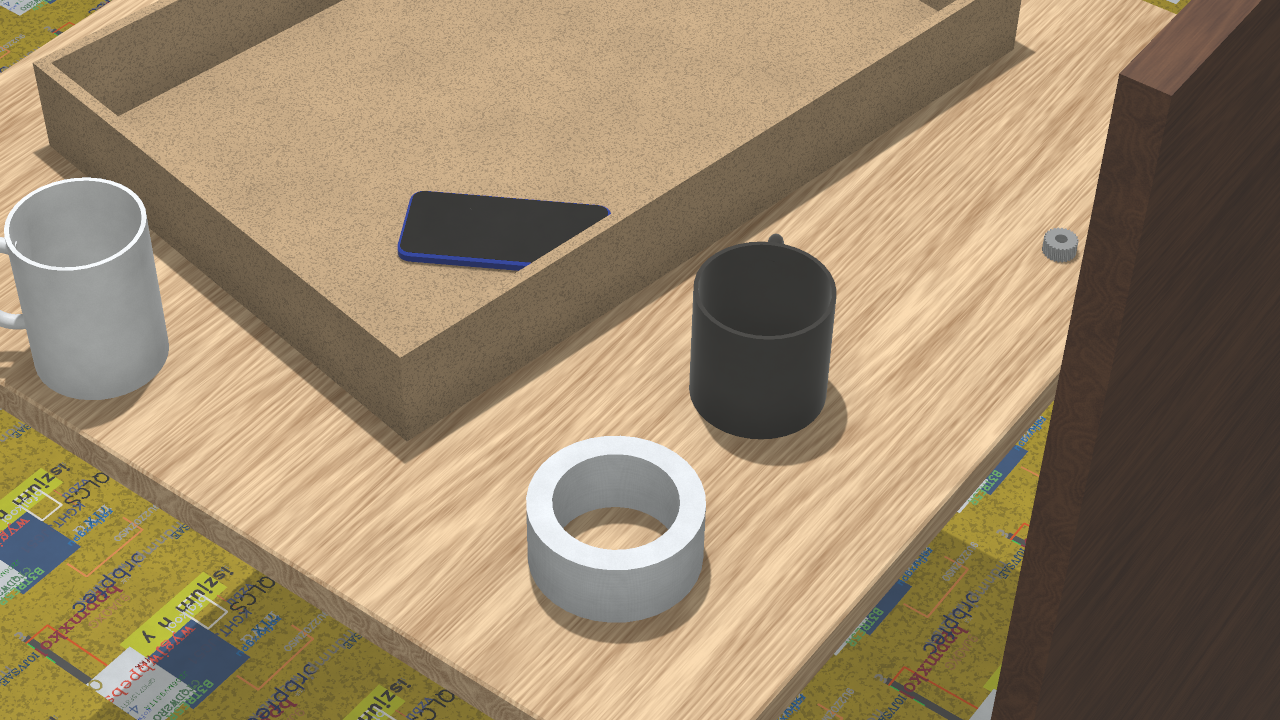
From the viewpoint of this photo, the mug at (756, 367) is 1.5 m away.
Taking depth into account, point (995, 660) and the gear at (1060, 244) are 0.9 m apart.
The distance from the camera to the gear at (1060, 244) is 1.6 m.
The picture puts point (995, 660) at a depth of 2.5 m.
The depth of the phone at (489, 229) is 1.6 m.
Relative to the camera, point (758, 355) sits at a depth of 1.5 m.
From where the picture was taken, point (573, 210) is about 1.6 m away.
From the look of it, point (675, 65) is 1.8 m from the camera.
